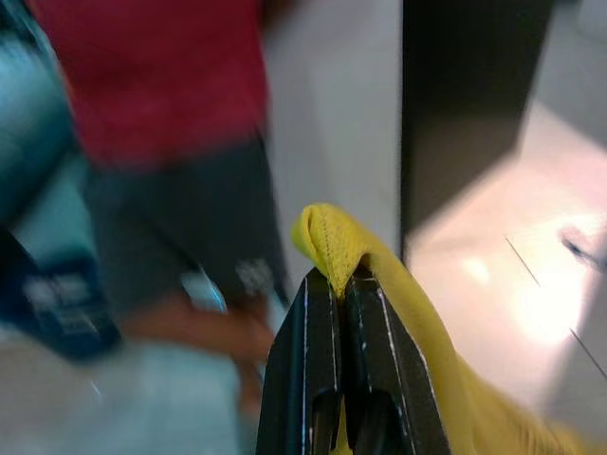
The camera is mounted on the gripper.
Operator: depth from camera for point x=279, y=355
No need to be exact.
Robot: Maybe 0.07 meters.
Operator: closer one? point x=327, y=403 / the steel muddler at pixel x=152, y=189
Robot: I can't see the steel muddler here.
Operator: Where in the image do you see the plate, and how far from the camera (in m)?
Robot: I can't spot any plate.
